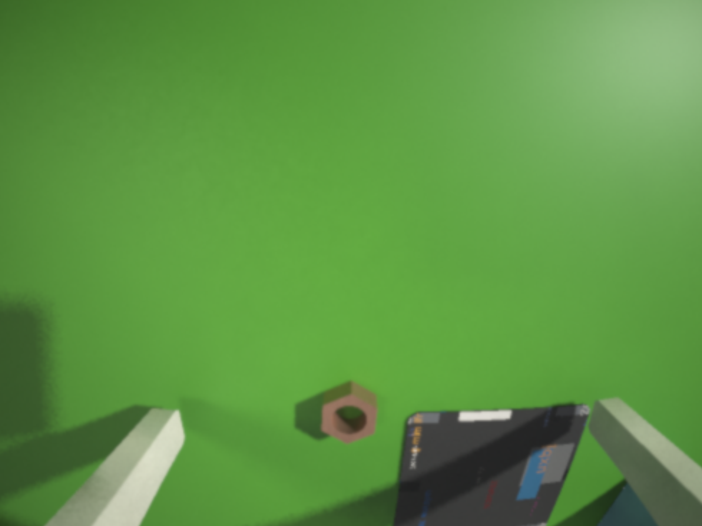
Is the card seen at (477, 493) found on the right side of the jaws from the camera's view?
yes
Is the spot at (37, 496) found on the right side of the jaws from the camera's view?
no
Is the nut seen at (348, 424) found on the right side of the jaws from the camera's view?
no
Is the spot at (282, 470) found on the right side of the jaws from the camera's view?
no
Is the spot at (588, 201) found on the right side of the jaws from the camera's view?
yes
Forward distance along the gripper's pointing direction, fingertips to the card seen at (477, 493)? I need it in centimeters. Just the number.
0.7
